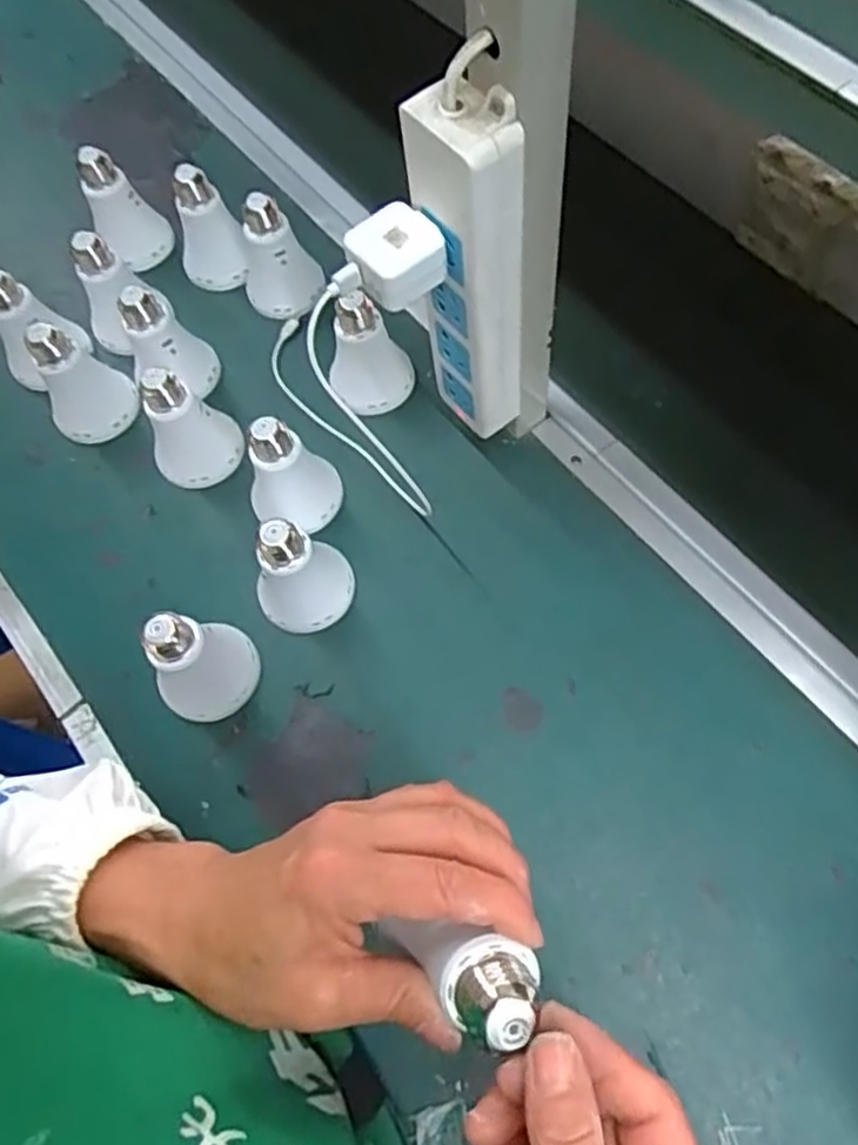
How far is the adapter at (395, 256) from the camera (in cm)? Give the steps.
Endpoints: (372, 214), (425, 295)
Physical size ~ 5.0 cm
Apparent size = sqrt((425 - 372)**2 + (295 - 214)**2) = 97 px
Focal length ~ 780 px
Distance = focal length * physical size / apparent size = 780 * 5.0 / 97 = 40.2 cm
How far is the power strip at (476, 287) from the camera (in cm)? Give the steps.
Endpoints: (464, 83), (464, 425)
Physical size ~ 19.7 cm
Apparent size = 425 - 83 = 342 px
Distance = focal length * physical size / apparent size = 780 * 19.7 / 342 = 44.9 cm
